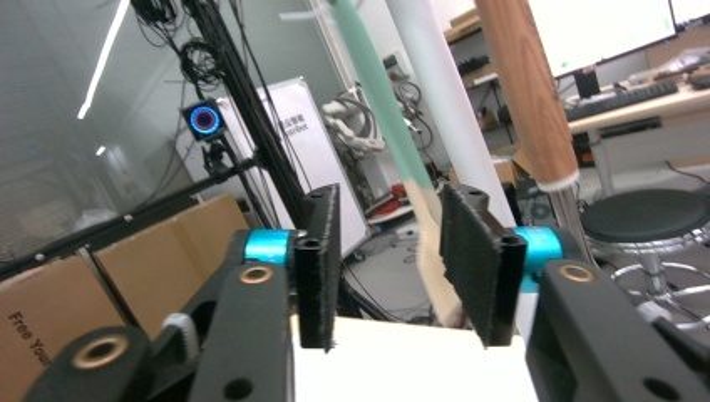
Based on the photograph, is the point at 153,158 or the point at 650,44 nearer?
the point at 650,44

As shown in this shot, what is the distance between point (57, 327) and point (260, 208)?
1.054m

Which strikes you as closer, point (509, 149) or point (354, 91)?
point (509, 149)

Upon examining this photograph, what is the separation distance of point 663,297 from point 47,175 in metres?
3.040

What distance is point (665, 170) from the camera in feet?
5.257

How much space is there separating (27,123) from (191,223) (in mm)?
1207

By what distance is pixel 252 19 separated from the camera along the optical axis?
3.065 m

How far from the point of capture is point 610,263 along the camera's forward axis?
4.658 feet

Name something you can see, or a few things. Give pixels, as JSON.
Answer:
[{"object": "wooden-handled whisk", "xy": [528, 92]}, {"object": "green-handled spatula", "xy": [380, 108]}]

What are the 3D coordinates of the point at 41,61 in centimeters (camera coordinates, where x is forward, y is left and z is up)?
(222.8, 193.5, 85.6)

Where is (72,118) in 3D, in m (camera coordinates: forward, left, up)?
(2.296, 1.797, 0.523)

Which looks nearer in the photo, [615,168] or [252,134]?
[252,134]

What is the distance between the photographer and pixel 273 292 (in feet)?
0.200

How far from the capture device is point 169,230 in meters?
1.936

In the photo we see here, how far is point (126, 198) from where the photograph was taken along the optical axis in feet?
8.022

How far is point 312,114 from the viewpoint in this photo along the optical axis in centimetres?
259.4

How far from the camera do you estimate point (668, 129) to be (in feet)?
4.852

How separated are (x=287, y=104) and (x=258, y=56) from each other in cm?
94.2
